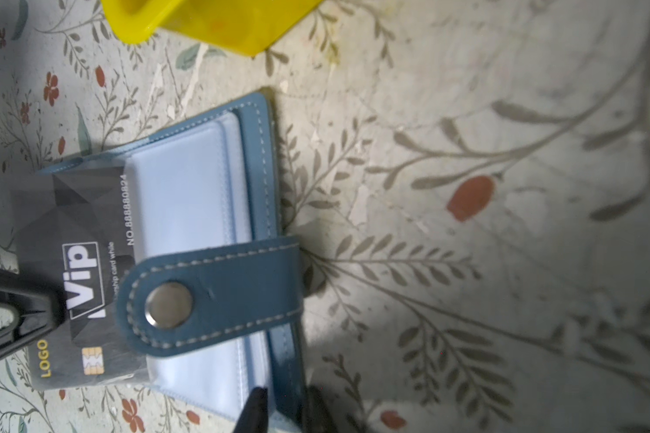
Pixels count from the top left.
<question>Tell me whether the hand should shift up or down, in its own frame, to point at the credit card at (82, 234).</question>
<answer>Up</answer>
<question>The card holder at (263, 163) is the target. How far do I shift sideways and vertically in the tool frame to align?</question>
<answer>Left 0.8 centimeters, then up 6.6 centimeters</answer>
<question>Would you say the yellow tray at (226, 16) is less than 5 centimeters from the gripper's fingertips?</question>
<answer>Nope</answer>
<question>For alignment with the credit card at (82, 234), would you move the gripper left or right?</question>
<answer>Left</answer>
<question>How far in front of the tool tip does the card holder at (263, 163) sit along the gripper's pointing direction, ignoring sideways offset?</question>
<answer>Roughly 2.9 centimeters</answer>
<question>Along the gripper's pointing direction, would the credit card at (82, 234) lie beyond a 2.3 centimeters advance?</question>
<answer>Yep</answer>
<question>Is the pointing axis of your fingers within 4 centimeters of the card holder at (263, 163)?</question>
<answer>Nope</answer>
